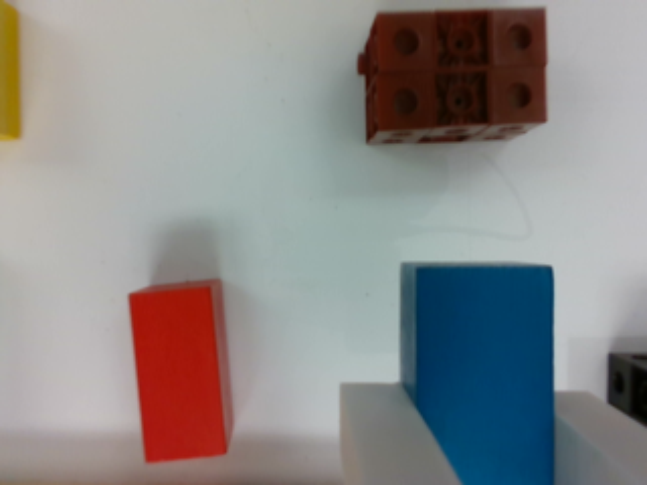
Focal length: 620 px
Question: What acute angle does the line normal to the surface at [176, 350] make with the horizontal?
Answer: 89 deg

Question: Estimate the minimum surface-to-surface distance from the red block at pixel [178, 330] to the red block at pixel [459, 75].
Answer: 7.6 cm

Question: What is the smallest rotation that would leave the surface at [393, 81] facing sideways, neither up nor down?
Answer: 84 deg

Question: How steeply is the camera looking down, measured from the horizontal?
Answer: 87 deg

